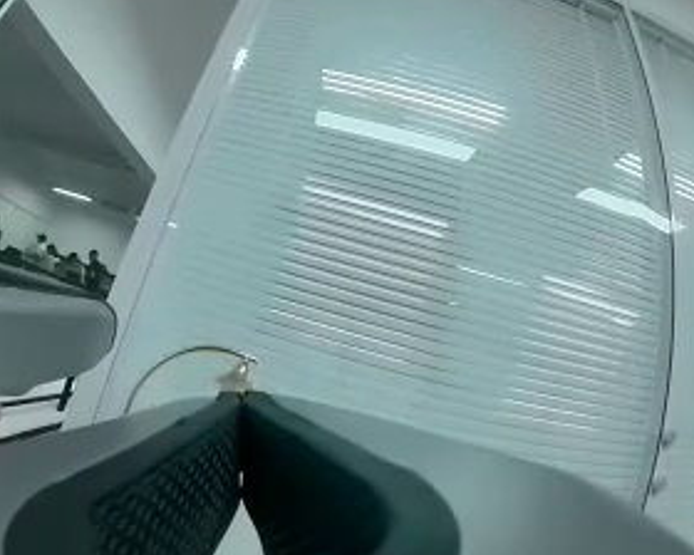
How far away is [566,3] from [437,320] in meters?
1.026

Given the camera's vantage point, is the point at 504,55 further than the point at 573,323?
Yes

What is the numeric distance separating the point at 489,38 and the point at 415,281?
649 millimetres

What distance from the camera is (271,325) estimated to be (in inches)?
24.51

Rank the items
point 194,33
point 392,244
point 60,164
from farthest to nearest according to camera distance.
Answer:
1. point 60,164
2. point 194,33
3. point 392,244

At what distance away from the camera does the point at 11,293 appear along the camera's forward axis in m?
0.078

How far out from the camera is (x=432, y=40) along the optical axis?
798 millimetres

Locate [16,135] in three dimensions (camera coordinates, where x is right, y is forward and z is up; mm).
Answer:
(-3757, 2999, 1552)

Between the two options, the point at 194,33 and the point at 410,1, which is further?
the point at 194,33

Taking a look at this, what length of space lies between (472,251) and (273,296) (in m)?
0.367

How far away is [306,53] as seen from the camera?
73.8 centimetres

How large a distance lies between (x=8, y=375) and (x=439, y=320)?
64.8 centimetres

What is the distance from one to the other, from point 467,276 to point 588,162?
419mm

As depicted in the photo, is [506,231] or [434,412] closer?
[434,412]

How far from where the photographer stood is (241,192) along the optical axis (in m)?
0.654

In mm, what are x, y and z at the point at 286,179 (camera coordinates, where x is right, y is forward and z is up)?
(-108, 674, 180)

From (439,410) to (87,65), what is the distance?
1987mm

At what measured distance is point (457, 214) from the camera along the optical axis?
28.18 inches

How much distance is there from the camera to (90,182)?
361.2 cm

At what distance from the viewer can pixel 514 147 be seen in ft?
2.516

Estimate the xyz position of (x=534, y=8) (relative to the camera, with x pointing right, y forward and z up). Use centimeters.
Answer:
(57.0, 88.4, 70.5)

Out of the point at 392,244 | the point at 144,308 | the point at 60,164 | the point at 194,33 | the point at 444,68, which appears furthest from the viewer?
the point at 60,164

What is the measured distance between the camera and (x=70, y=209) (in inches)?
137.78
